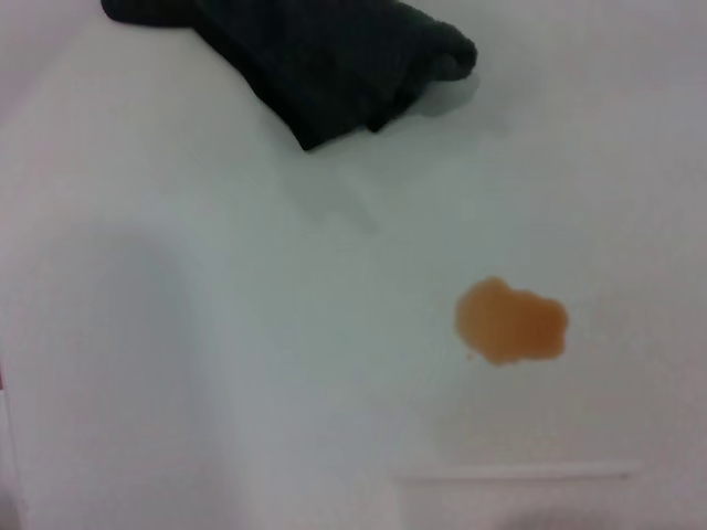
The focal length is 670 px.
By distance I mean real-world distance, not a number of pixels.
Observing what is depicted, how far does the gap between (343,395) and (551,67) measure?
172 mm

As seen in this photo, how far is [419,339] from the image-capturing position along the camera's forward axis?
0.796ft

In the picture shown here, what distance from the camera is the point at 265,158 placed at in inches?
10.71

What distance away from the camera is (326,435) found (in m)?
0.229

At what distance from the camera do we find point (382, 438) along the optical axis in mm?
229

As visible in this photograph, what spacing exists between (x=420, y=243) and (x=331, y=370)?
60 mm

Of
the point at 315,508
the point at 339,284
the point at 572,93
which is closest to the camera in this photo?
the point at 315,508

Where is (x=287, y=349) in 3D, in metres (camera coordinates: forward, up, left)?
(0.240, -0.030, 0.026)

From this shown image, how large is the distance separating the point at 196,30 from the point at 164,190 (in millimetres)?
79

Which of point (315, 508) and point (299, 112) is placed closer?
point (315, 508)

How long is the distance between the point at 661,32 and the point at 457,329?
0.578 feet

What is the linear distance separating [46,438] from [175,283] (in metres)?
0.067

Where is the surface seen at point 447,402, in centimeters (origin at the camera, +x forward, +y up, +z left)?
(23.4, -4.7, -3.0)

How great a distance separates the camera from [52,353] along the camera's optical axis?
24.0 cm

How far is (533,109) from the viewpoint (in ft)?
0.938

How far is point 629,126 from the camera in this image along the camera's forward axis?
285mm

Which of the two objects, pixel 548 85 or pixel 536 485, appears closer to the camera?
pixel 536 485

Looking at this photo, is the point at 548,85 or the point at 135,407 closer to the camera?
the point at 135,407

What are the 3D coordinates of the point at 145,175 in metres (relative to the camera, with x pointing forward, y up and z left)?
(0.268, 0.037, 0.086)

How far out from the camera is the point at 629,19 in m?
0.310

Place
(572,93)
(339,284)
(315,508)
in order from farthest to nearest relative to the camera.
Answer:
(572,93), (339,284), (315,508)

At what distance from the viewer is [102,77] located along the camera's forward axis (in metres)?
0.286

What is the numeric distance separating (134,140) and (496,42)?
16.2cm
